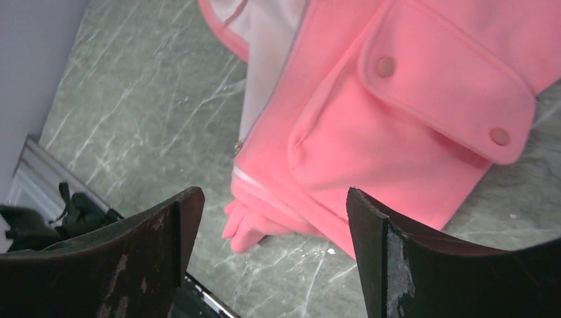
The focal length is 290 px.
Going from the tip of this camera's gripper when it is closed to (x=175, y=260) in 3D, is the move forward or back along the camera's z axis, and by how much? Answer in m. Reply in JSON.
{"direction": "back", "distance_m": 0.028}

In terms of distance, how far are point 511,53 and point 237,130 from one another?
0.291 m

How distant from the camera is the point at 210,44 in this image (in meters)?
0.404

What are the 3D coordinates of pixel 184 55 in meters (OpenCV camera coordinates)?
(-0.150, -0.150, 0.422)

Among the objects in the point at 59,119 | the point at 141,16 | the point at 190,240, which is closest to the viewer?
the point at 190,240

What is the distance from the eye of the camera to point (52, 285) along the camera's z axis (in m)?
0.056

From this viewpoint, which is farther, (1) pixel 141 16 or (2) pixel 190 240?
(1) pixel 141 16

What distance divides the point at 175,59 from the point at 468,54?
37.6 cm

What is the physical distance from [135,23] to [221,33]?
185 mm

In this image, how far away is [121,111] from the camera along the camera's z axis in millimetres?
467

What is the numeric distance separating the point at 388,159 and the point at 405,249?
0.616 ft

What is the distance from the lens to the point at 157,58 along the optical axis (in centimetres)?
44.3

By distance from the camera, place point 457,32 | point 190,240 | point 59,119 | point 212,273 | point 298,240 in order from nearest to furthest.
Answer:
point 190,240 < point 457,32 < point 298,240 < point 212,273 < point 59,119

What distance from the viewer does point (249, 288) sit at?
0.351 metres

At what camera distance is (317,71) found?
0.875 feet

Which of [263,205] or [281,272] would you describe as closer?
[263,205]

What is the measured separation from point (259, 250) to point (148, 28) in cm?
38.6

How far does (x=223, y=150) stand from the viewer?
38.1 cm

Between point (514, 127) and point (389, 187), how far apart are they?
0.108m

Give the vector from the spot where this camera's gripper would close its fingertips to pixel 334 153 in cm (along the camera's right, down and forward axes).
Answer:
(4.9, -2.3, 10.5)

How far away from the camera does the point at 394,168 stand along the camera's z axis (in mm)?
256

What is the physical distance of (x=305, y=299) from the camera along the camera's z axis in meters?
0.322

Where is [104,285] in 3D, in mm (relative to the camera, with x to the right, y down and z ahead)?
(-47, 33, 73)

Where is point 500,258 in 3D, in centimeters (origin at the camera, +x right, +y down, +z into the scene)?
(3.4, 1.6, 4.5)

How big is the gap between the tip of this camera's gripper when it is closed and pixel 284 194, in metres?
0.130

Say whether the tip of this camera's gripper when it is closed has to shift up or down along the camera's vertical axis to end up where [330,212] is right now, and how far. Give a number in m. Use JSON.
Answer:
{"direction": "down", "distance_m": 0.032}

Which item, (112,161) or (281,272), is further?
(112,161)
